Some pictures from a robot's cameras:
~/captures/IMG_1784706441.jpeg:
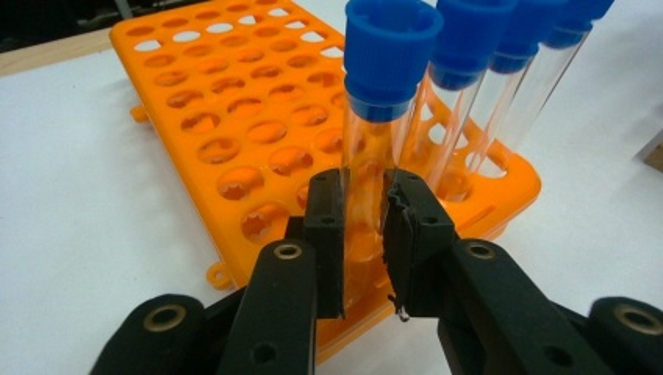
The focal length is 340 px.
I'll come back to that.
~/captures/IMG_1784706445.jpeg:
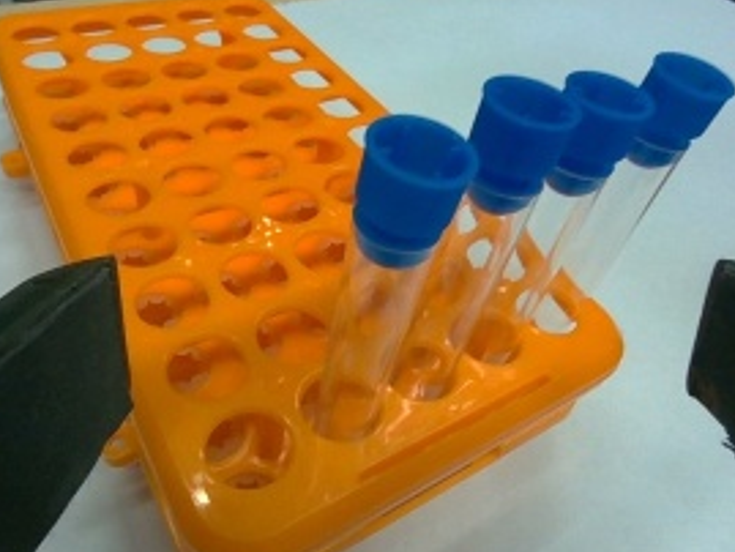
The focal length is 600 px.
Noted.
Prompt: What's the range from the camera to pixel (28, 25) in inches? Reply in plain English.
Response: Approximately 9.3 in.

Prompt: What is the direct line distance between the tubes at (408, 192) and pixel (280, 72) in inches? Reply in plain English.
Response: That's roughly 7.0 in.

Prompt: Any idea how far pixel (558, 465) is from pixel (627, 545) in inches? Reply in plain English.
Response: They're about 1.1 in apart.

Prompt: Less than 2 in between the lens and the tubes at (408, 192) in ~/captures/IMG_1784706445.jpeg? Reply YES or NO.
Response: NO

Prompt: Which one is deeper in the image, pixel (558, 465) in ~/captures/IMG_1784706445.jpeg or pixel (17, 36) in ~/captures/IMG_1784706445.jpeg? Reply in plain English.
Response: Pixel (17, 36) in ~/captures/IMG_1784706445.jpeg, by depth.

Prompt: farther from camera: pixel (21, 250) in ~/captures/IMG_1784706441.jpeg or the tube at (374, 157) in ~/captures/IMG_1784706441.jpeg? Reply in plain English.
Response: Pixel (21, 250) in ~/captures/IMG_1784706441.jpeg, it's more distant.

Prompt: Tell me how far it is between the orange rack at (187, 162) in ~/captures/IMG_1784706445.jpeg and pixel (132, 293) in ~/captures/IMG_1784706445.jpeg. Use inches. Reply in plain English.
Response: Roughly 2.3 in.

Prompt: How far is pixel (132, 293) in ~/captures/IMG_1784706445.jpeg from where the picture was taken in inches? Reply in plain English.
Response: It's 5.8 in away.

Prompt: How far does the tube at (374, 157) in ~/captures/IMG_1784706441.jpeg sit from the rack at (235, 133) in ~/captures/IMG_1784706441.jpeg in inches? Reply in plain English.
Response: 4.0 in or so.

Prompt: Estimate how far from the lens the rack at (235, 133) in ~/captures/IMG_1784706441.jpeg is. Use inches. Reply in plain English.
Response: It's 6.0 in away.

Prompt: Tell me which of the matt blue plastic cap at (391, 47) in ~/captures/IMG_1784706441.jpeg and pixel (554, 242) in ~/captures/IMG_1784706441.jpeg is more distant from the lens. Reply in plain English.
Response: That's pixel (554, 242) in ~/captures/IMG_1784706441.jpeg.

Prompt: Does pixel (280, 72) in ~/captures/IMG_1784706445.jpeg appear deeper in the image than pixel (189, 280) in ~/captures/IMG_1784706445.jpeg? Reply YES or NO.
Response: YES

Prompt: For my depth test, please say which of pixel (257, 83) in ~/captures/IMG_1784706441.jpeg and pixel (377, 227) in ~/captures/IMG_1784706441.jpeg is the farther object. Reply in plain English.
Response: Pixel (257, 83) in ~/captures/IMG_1784706441.jpeg.

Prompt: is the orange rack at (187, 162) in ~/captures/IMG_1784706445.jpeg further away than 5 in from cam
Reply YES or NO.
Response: YES

